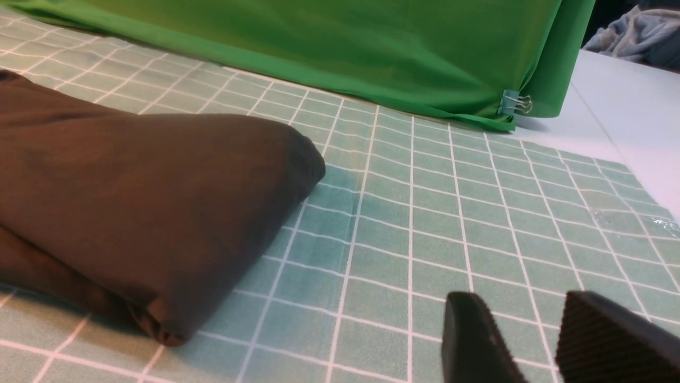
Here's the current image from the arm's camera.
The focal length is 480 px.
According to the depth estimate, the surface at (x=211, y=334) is 27.4 cm from the camera.
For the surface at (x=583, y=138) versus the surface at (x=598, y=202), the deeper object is the surface at (x=583, y=138).
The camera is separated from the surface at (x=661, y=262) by 39.3 cm.
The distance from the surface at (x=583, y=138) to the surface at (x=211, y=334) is 52.0 cm.
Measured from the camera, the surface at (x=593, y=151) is 57.2 cm away.
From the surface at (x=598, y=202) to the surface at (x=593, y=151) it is 13.3 cm.
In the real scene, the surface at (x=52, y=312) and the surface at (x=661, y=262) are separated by 43.7 cm, point to point.
